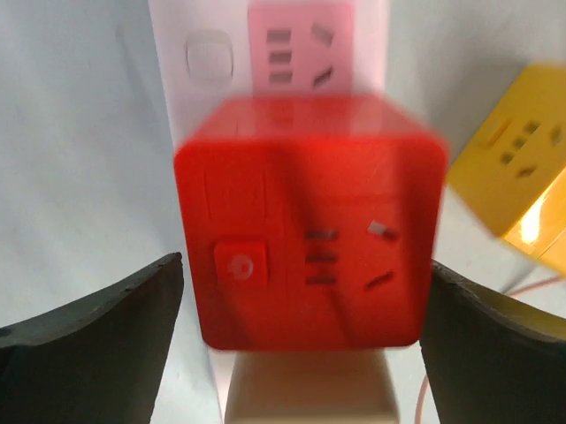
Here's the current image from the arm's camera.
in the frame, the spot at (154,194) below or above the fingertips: above
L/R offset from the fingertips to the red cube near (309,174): 0.4 centimetres right
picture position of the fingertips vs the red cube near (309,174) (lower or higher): lower
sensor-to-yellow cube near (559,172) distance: 11.2 centimetres
